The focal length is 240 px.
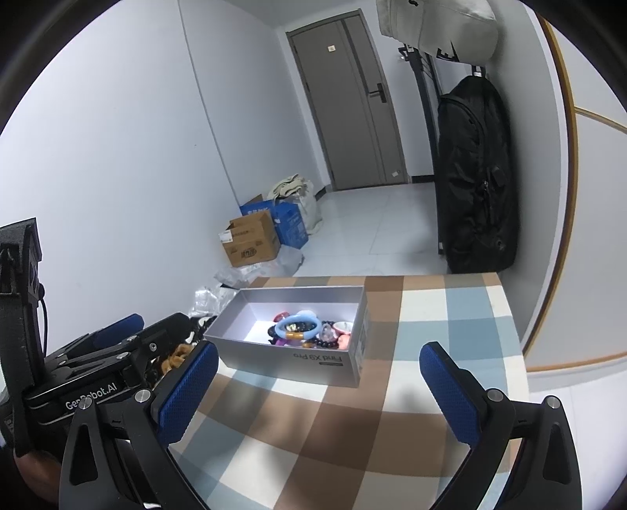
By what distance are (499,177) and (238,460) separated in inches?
22.11

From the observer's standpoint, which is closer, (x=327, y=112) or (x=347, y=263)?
(x=347, y=263)

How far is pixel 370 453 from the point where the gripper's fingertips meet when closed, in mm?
130

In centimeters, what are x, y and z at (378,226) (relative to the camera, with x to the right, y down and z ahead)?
(38.3, -30.0, 153.8)

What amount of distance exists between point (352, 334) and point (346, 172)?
8.219ft

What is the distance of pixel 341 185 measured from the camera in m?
2.542

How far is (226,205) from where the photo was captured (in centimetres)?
129.2

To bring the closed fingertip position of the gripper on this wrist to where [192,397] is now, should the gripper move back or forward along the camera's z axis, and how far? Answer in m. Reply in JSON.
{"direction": "back", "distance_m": 0.055}

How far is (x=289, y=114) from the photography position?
189.2 centimetres

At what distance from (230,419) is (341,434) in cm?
12.5

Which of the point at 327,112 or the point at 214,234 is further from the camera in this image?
the point at 327,112

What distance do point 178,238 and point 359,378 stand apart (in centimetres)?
109.9

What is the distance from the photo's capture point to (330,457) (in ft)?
0.549

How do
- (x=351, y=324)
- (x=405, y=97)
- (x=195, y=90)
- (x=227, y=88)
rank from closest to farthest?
(x=351, y=324)
(x=195, y=90)
(x=227, y=88)
(x=405, y=97)

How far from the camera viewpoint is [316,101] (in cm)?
204.5

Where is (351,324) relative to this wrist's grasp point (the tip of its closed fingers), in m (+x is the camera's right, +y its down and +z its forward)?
(0.038, 0.029, 0.170)

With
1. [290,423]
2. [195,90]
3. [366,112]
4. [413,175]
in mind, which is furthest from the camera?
[413,175]

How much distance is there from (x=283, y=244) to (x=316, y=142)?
59.94 inches

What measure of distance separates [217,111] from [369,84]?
151.1 centimetres

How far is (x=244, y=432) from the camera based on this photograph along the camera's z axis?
204 millimetres

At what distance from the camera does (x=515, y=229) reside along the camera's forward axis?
1.199 feet

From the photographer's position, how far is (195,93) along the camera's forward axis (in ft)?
3.152

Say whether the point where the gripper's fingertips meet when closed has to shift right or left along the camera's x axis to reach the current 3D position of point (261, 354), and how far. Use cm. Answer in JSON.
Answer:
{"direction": "left", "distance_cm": 6.2}

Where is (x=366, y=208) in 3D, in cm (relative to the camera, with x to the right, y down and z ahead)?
(38.1, -52.7, 190.4)

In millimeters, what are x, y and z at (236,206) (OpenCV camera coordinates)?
(-512, -402, 1370)

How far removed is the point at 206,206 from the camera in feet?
3.808

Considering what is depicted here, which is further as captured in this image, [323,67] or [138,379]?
[323,67]
